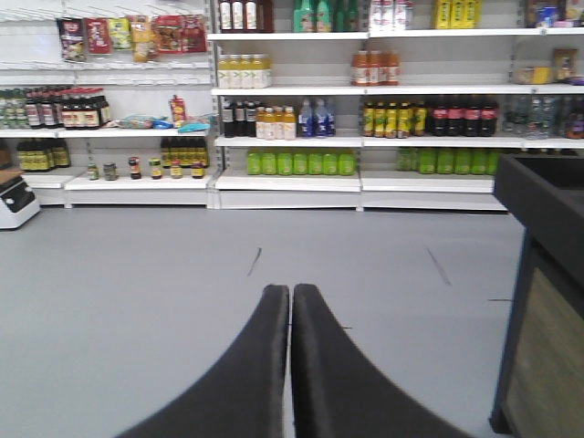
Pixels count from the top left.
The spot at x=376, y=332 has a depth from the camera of 1.65 m.
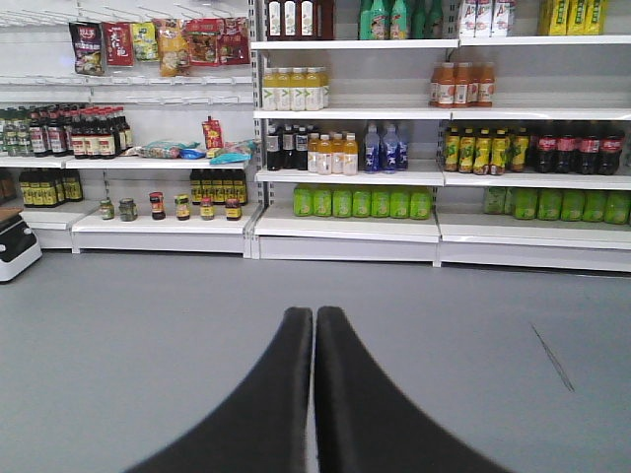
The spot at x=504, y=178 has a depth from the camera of 2.20 m.
